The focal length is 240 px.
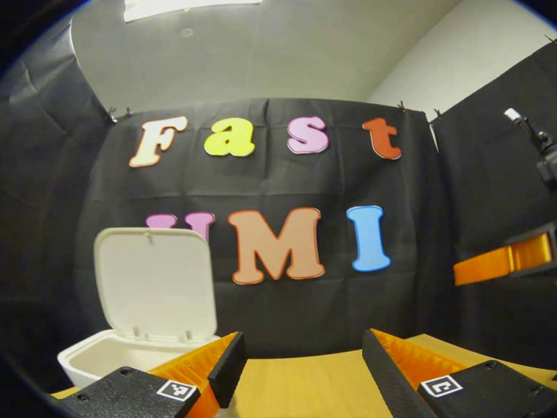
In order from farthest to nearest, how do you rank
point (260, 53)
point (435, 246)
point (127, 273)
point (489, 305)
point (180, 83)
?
point (180, 83)
point (260, 53)
point (435, 246)
point (489, 305)
point (127, 273)

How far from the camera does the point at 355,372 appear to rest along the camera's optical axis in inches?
19.16

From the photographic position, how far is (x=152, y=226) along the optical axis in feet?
2.811

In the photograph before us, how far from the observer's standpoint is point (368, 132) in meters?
1.010

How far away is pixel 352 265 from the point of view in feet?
2.614

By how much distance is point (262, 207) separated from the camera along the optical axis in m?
0.881

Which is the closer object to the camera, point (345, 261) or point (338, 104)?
point (345, 261)

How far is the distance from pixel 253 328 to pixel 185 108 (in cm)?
122.6

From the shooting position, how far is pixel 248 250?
83.4 cm

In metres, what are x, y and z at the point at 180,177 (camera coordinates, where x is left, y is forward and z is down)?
(0.417, 0.918, -0.152)

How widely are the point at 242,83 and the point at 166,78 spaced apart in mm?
788

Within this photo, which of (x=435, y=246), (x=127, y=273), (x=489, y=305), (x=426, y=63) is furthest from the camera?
(x=426, y=63)

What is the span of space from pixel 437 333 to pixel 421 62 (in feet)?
6.891

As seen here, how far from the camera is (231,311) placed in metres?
0.773

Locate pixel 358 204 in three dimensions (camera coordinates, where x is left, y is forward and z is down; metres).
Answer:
(-0.312, 0.876, -0.020)

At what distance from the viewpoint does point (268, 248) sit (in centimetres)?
83.4

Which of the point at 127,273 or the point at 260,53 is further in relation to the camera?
the point at 260,53

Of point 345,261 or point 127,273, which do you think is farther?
point 345,261

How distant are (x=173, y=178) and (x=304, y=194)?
1.836 ft

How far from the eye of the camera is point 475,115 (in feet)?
2.468

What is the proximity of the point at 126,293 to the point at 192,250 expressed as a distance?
142 millimetres

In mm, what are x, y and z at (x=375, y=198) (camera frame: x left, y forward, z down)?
(-393, 883, -53)

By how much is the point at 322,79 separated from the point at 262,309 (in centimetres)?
221.5
